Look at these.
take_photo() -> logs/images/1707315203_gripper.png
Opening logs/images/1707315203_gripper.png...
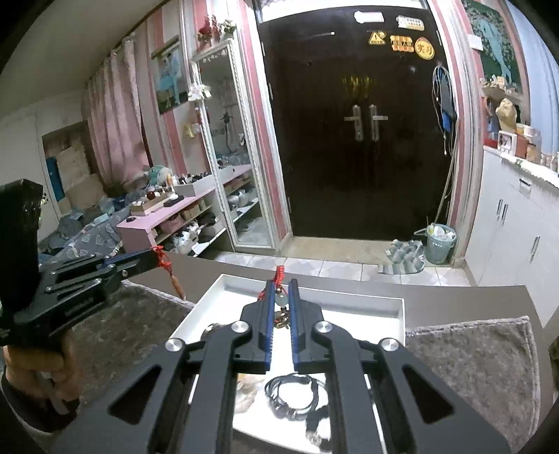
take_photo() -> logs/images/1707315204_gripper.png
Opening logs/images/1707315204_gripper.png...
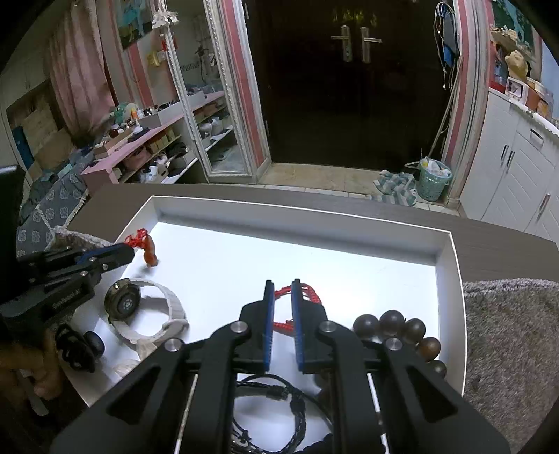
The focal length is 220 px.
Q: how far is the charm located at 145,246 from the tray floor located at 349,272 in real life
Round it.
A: 0.2 meters
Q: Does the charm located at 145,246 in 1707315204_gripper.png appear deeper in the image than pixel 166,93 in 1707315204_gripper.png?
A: No
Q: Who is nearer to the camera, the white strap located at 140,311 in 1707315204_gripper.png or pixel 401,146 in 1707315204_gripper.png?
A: The white strap located at 140,311 in 1707315204_gripper.png
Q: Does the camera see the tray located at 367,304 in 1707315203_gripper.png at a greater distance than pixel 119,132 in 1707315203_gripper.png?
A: No
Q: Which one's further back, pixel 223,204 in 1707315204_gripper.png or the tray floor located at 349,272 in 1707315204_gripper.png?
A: Pixel 223,204 in 1707315204_gripper.png
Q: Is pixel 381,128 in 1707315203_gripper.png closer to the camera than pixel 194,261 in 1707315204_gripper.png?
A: No
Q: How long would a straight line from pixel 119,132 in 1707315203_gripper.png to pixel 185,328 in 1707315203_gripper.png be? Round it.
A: 2.6 meters
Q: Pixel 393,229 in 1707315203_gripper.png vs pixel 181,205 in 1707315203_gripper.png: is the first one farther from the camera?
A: Yes
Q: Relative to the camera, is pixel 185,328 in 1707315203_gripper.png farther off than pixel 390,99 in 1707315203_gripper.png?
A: No
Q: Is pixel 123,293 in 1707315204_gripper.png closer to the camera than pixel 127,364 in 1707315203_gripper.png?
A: Yes
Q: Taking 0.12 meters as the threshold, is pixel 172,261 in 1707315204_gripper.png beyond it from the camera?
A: Yes
